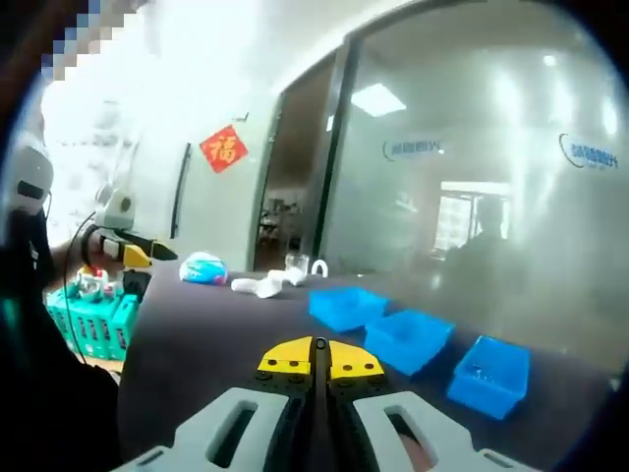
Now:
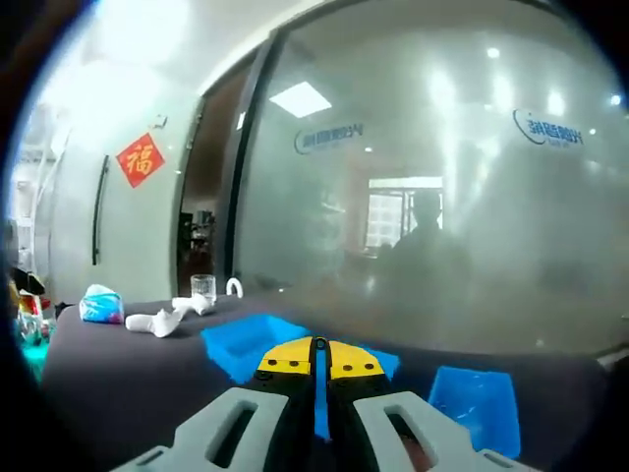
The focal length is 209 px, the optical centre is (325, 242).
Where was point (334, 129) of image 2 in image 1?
[417, 142]
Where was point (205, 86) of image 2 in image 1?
[284, 84]
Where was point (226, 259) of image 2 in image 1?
[315, 243]
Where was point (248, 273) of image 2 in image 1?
[332, 258]
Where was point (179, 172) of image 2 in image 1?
[262, 163]
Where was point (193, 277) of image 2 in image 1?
[288, 255]
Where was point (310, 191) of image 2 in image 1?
[395, 193]
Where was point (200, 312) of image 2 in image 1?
[294, 283]
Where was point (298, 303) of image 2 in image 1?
[376, 285]
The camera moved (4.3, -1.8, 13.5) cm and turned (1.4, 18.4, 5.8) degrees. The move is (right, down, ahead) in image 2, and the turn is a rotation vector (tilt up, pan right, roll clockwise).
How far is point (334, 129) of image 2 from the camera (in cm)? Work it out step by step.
Same point in image 1: (417, 142)
Lens distortion: too large to triangulate
Depth by eye ≈ 55.4 cm
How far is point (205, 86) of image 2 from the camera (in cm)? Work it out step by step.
Same point in image 1: (284, 84)
Lens distortion: too large to triangulate
Depth by eye ≈ 122.4 cm
